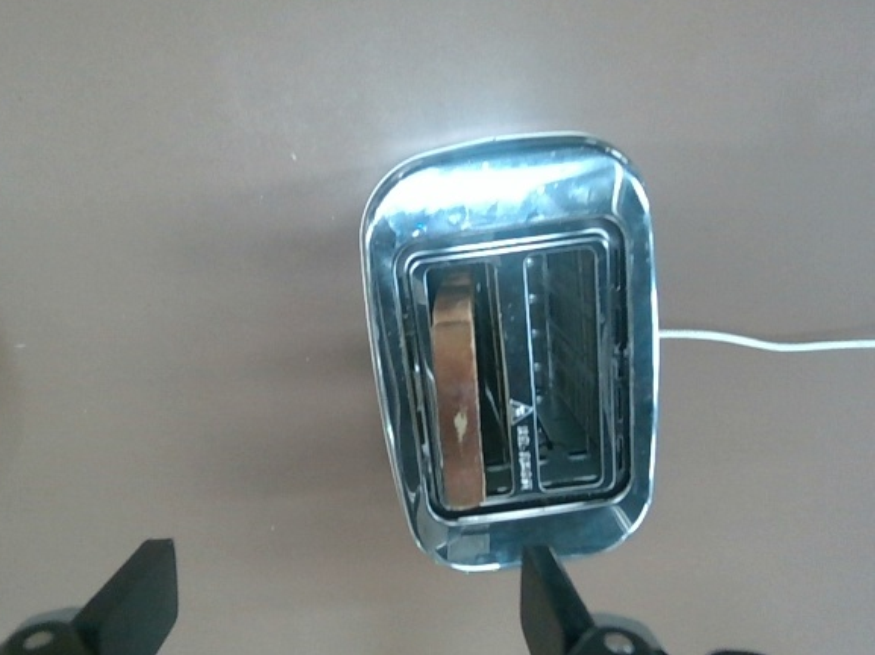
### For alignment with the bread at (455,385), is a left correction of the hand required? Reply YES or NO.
NO

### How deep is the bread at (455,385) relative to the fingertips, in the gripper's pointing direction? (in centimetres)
The bread at (455,385) is 11.5 cm ahead.

